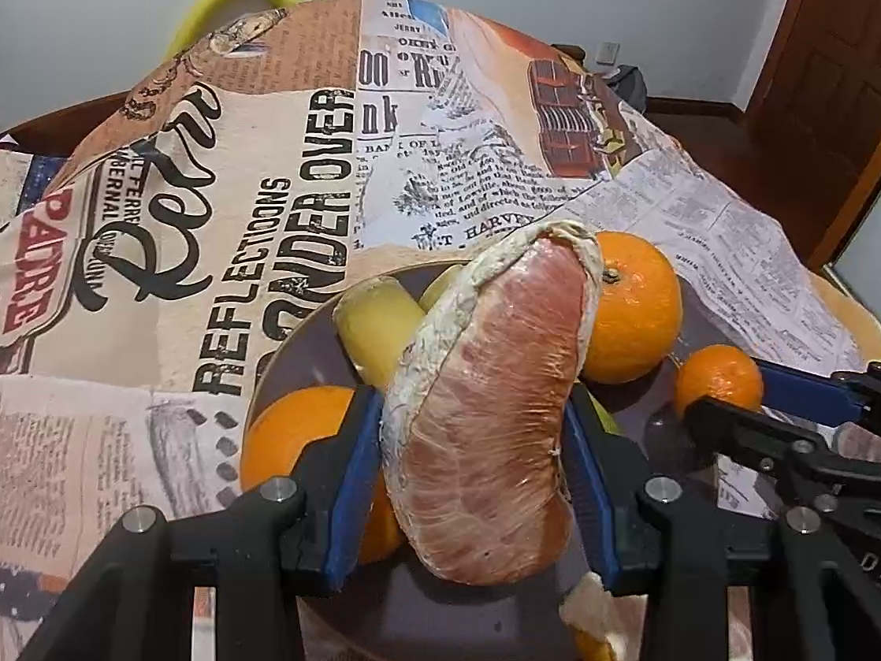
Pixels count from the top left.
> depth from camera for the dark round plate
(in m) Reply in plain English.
Close to 0.133 meters.
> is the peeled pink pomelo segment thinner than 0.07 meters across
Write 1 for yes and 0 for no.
1
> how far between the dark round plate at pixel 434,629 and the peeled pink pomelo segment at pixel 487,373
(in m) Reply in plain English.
~0.107 meters
